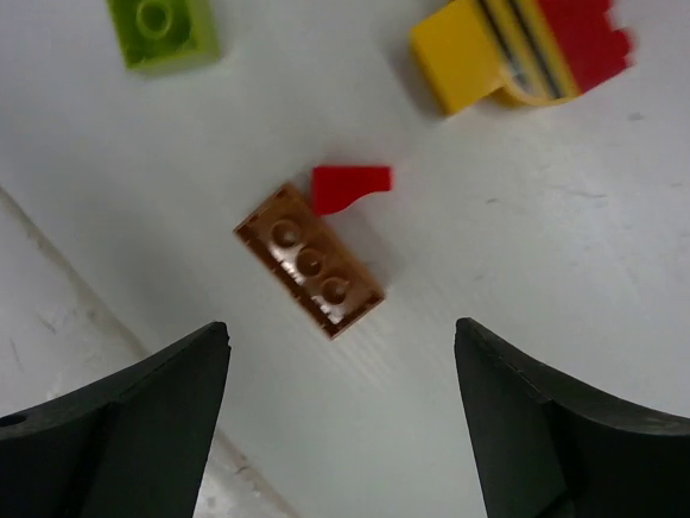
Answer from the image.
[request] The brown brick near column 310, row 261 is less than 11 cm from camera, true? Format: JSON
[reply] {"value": false}
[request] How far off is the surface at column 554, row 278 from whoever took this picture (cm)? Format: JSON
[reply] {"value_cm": 20.1}
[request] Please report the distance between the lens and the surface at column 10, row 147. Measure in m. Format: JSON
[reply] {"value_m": 0.216}
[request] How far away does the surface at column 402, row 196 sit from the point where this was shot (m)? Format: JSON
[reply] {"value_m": 0.201}
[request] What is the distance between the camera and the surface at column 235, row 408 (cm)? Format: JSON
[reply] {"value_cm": 23.6}
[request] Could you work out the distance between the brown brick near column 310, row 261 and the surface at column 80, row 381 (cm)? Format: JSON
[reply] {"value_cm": 14.1}
